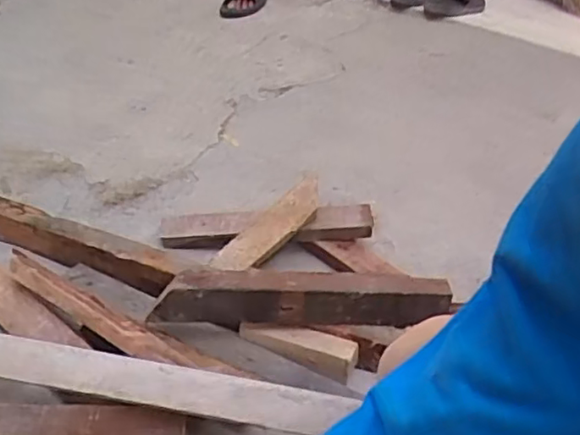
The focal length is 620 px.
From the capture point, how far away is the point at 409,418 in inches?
12.97

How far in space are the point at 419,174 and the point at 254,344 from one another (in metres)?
0.52

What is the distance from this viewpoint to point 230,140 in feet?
4.25

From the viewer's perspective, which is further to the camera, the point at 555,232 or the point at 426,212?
the point at 426,212

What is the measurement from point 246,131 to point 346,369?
65.8cm

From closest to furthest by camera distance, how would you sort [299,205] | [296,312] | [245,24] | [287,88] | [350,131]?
[296,312] → [299,205] → [350,131] → [287,88] → [245,24]

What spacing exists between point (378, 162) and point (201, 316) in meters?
0.56

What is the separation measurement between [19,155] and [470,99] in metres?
0.95

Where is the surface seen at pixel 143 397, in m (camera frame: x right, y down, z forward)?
(-0.165, 0.203, 0.687)

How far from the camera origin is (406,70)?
4.676ft

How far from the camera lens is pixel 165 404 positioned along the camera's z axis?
0.69 metres

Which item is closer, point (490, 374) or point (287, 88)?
point (490, 374)

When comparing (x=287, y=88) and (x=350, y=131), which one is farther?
(x=287, y=88)

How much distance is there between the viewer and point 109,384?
27.11 inches

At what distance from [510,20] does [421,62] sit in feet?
1.23

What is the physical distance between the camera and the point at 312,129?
130.3 centimetres

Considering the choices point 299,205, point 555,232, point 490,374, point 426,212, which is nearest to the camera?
point 555,232

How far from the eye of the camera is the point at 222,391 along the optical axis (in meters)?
0.68

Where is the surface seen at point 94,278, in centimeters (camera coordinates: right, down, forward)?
(-29.5, 9.1, 92.2)

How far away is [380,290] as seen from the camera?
0.81 metres

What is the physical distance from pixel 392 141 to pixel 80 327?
2.416 feet

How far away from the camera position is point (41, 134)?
1.30 meters

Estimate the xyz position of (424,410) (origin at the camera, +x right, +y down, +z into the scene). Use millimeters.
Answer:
(70, 100, 321)
